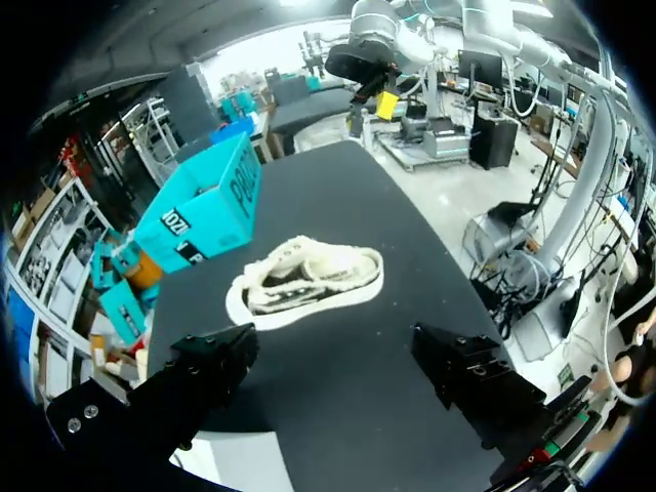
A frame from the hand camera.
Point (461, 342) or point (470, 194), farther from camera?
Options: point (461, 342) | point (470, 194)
point (470, 194)

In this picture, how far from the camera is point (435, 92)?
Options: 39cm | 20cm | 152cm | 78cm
152cm

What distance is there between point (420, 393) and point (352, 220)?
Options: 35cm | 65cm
35cm

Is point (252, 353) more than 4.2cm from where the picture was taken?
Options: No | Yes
Yes

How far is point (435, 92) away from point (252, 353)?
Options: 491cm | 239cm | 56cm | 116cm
239cm

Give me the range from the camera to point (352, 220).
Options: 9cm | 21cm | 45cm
45cm

